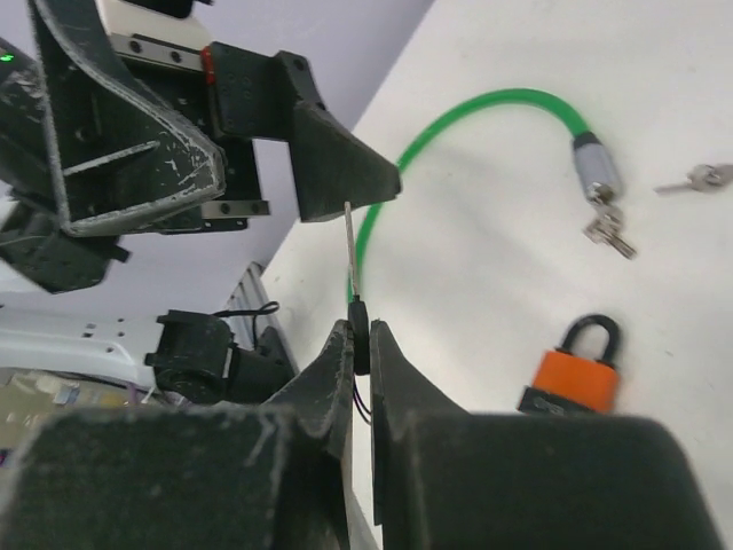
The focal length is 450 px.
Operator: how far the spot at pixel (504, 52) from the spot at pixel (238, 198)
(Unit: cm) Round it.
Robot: 36 cm
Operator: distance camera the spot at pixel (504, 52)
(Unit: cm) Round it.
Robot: 46 cm
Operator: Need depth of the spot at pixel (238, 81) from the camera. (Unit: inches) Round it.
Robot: 10 in
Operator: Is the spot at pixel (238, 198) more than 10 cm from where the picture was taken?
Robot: Yes
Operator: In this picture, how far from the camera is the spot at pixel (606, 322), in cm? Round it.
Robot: 26 cm
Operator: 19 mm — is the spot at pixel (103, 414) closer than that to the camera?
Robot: No
